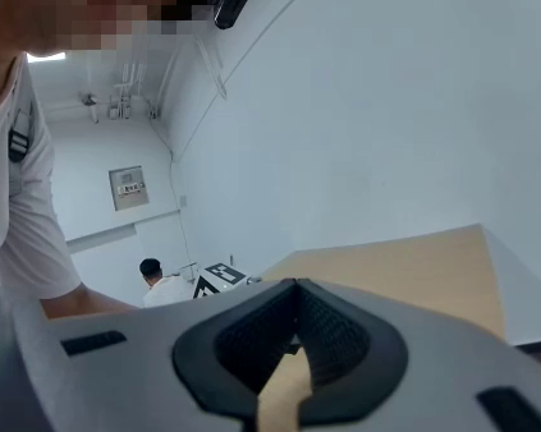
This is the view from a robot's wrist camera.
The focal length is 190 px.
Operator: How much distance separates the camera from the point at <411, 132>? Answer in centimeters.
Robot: about 56.2 cm
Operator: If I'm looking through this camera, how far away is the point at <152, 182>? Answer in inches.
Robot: about 97.1 in
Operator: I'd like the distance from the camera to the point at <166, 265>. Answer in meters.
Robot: about 2.496 m
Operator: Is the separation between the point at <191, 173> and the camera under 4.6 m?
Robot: yes
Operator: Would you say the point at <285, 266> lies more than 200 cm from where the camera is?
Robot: no
